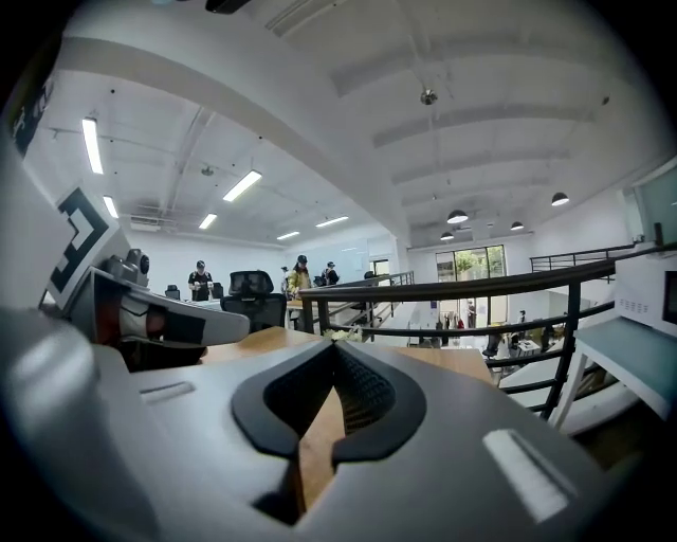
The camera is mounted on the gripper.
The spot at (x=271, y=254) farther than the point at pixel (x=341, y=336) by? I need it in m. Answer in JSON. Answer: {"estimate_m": 5.95}
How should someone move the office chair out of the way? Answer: Hold it by the backrest and push it slowly, keeping it clear of the desks and people nearby.
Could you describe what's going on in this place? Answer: This is a wide, fisheye view of a bright white workspace, with a gripper's dark padded jaws in the foreground above a wooden surface. A few people are standing in the background on the left, under long ceiling lights. On the right, a dark railing overlooks a lower area with tall windows.
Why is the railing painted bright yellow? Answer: It isn't yellow; the railing is dark.
